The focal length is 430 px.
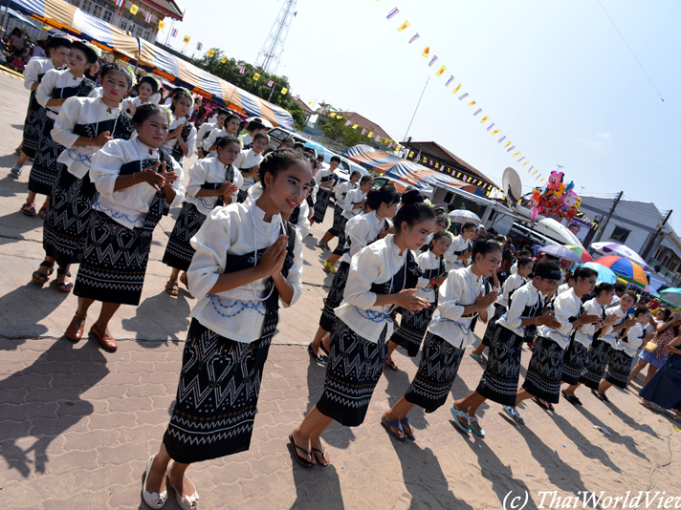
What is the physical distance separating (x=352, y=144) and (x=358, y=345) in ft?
132

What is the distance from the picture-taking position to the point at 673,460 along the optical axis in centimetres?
620

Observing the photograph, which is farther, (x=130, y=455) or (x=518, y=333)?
(x=518, y=333)

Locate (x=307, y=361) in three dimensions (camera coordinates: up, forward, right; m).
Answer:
(-1.16, 4.74, -0.36)

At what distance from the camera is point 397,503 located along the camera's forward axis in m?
3.12

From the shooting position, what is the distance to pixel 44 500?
2151mm

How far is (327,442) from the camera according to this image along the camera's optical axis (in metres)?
3.53

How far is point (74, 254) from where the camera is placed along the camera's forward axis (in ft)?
12.3

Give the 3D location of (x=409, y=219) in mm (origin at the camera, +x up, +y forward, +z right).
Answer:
(255, 3053, 492)

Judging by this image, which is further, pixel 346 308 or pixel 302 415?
pixel 302 415

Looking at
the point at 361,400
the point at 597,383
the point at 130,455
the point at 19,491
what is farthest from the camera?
the point at 597,383

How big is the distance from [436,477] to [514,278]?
141 inches

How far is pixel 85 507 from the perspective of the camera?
219 cm

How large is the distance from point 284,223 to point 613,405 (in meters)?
8.04

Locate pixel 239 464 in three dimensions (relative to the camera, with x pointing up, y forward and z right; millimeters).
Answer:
(-1390, 2898, -666)

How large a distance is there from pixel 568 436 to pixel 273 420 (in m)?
4.24

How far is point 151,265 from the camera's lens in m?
5.57

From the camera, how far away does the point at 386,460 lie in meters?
3.57

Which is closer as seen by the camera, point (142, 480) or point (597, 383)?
point (142, 480)

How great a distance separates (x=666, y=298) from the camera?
1069 centimetres

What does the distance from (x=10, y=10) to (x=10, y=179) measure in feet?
70.5

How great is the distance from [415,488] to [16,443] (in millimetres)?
2651

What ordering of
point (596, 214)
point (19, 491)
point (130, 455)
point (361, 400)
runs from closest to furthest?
point (19, 491) → point (130, 455) → point (361, 400) → point (596, 214)
